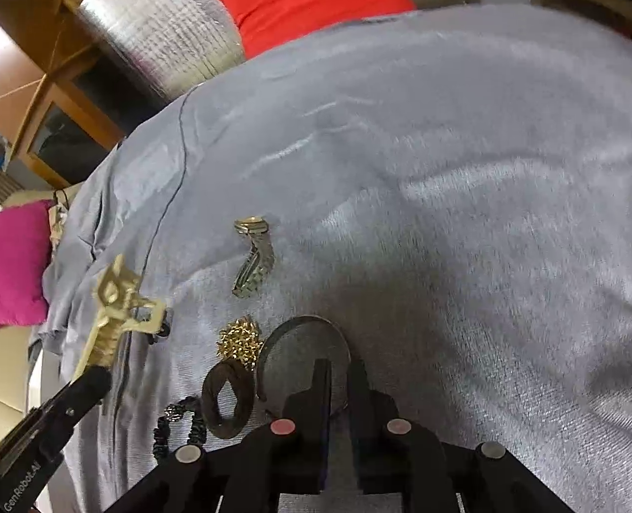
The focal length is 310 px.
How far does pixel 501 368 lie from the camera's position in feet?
0.351

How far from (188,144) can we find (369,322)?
0.460 meters

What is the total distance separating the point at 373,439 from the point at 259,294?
0.472ft

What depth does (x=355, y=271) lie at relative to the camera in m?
0.171

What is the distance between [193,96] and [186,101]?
0.059 feet

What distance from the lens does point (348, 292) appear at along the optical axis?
0.545ft

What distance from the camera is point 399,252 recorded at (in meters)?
0.162

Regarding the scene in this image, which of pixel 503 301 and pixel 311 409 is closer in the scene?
pixel 311 409

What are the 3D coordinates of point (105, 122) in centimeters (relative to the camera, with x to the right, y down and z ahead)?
(-64.5, -42.8, 70.7)

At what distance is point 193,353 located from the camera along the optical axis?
0.212 metres

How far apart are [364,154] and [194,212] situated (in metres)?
0.211

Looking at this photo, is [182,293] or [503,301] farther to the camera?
[182,293]

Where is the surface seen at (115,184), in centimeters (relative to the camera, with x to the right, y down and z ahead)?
(-42.5, -16.3, 53.5)

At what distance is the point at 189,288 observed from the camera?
0.845ft

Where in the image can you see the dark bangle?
[306,359]

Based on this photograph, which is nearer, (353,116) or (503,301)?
(503,301)

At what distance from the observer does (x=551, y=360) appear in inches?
3.79

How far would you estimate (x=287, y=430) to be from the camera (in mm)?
74
